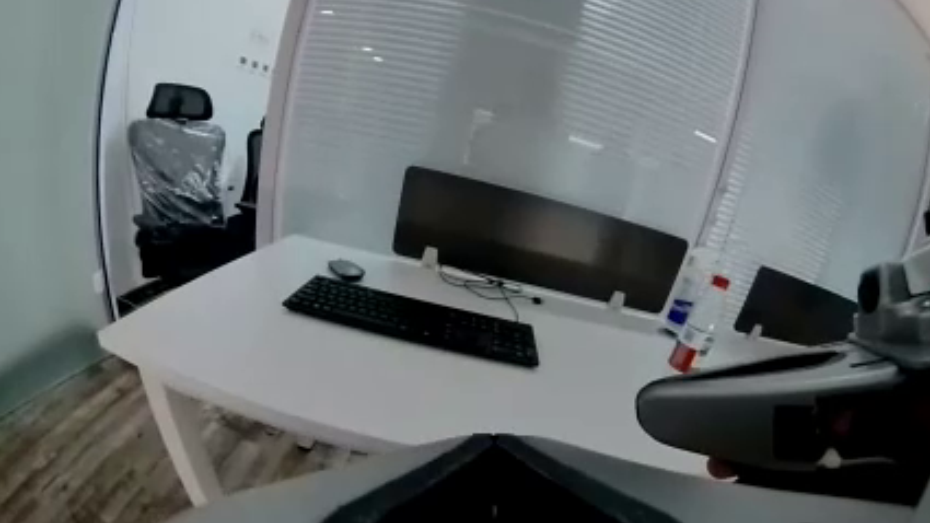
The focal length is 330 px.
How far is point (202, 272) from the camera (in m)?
1.133
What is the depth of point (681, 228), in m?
0.889
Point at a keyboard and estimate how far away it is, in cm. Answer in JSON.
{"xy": [410, 318], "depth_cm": 56.5}
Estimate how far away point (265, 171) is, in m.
0.801
